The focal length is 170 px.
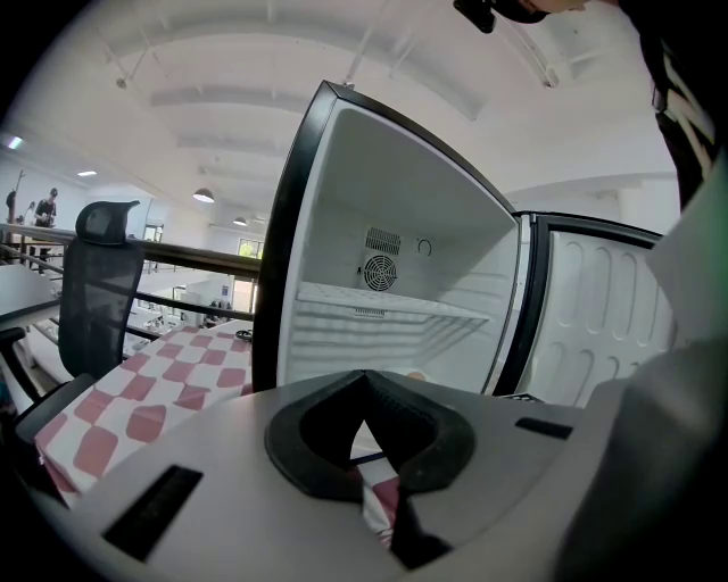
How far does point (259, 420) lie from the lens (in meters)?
0.050

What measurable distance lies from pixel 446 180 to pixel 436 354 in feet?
1.254

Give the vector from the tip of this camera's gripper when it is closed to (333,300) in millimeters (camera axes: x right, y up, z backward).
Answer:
(-39, 42, -59)

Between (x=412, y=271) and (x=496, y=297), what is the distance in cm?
19.9

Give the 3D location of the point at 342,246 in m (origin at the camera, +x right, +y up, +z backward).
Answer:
(-0.044, 0.088, -0.343)

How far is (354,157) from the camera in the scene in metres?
0.185

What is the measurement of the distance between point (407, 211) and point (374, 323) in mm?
253

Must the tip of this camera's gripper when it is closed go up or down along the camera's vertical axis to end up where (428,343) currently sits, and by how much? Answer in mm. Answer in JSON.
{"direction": "down", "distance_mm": 94}

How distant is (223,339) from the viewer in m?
0.459

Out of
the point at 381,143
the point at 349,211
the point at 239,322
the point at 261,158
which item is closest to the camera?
the point at 381,143

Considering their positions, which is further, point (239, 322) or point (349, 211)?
point (239, 322)

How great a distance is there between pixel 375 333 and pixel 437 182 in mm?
329

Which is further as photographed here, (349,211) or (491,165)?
(491,165)

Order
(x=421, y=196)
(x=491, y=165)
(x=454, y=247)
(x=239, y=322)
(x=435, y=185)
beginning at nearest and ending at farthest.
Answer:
(x=435, y=185)
(x=421, y=196)
(x=454, y=247)
(x=239, y=322)
(x=491, y=165)

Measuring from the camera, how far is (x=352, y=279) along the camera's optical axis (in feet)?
1.171

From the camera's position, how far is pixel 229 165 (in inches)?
116.13

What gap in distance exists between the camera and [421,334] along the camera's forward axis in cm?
45.4

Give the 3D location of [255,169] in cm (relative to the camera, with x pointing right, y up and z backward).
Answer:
(-262.2, 287.0, -321.8)

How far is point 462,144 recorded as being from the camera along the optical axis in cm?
181.6

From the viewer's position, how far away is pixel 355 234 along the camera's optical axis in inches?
13.79

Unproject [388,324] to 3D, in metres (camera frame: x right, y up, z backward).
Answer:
(0.058, -0.087, -0.410)

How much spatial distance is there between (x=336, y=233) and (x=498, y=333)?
14.87 inches

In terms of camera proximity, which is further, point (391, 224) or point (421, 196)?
point (391, 224)

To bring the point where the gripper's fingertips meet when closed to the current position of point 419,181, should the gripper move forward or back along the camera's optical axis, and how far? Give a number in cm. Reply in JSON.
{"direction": "forward", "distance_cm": 10.6}

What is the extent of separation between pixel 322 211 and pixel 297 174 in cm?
21.8

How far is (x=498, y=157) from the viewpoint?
53.94 inches

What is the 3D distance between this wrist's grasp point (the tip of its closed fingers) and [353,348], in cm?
28.3
